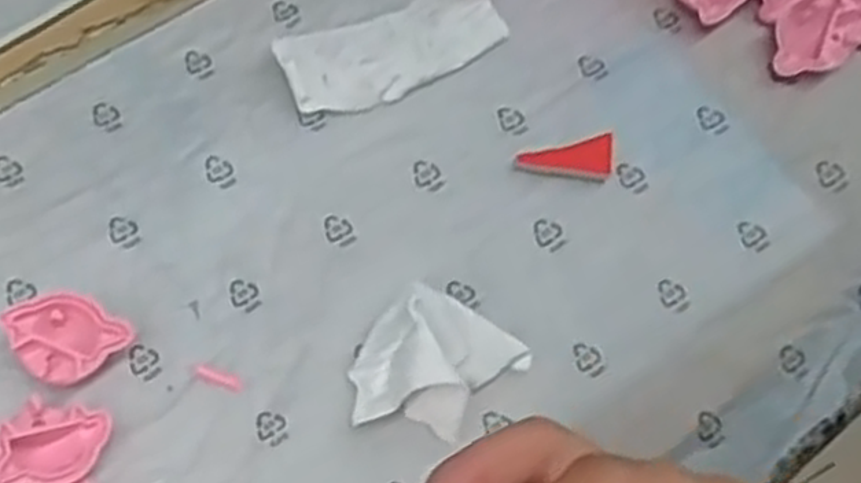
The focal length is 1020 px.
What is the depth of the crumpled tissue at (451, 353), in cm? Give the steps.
Edge pixels: (443, 292), (356, 426)
Actual span ≈ 4.9 cm
Span in pixels = sqrt((443 - 356)^2 + (426 - 292)^2) = 160 px
Distance = focal length * actual span / span in pixels = 1020 * 4.9 / 160 = 31.2 cm
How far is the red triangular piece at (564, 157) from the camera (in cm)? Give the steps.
Edge pixels: (515, 167), (613, 142)
Actual span ≈ 3.5 cm
Span in pixels = sqrt((613 - 515)^2 + (167 - 142)^2) = 101 px
Distance = focal length * actual span / span in pixels = 1020 * 3.5 / 101 = 35.3 cm
